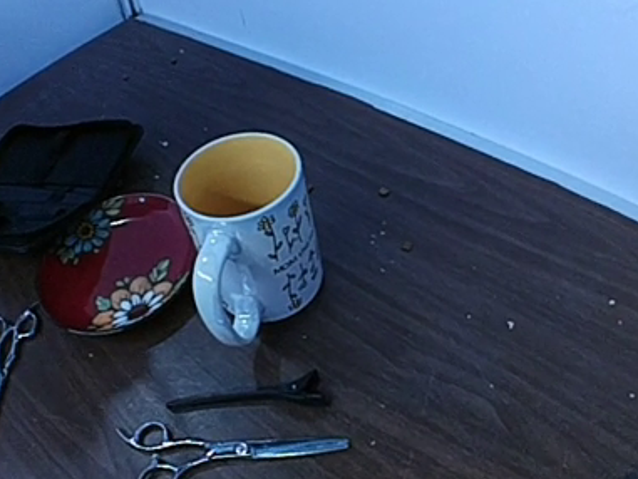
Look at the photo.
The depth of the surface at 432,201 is 50.1 centimetres.
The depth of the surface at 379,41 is 57.9 centimetres.
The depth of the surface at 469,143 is 55.1 centimetres.
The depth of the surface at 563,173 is 51.4 centimetres.
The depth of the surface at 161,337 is 44.0 centimetres.
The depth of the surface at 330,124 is 59.5 centimetres.
